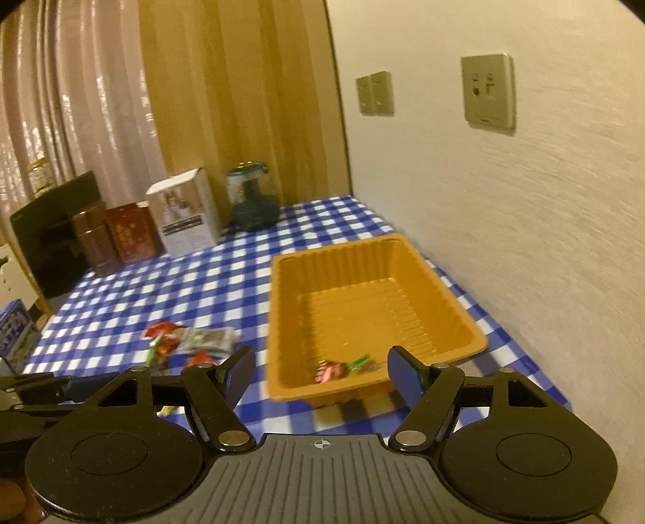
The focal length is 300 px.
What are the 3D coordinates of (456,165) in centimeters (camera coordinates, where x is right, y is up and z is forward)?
(19.0, 15.6, 36.7)

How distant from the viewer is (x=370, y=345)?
372 millimetres

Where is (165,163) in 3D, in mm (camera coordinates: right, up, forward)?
(-414, 308, 703)

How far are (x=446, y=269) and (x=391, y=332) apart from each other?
0.538 feet

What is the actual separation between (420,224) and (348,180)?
1.294ft

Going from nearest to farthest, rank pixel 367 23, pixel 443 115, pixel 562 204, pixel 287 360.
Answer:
1. pixel 562 204
2. pixel 287 360
3. pixel 443 115
4. pixel 367 23

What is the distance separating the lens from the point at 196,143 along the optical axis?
2.299 ft

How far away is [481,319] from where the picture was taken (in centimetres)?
36.9

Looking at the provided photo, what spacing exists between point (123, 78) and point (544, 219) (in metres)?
1.87

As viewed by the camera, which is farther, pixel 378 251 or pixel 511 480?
pixel 378 251

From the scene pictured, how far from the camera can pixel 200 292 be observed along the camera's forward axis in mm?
546

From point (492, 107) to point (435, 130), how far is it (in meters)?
0.14

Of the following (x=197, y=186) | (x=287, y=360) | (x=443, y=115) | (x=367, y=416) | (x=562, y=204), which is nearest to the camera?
(x=562, y=204)

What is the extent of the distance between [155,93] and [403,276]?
753 mm

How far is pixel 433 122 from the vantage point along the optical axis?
1.256 ft

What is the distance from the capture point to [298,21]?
58.9cm

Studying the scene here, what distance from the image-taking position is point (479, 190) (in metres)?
0.34

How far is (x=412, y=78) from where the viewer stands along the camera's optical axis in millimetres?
391

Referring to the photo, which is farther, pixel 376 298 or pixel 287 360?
pixel 376 298

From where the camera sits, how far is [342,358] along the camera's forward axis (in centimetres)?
36.2

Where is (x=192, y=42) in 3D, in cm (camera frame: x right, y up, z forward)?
(-32.8, 61.0, 55.2)

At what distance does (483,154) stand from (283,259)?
325 mm

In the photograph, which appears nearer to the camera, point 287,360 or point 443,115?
point 287,360
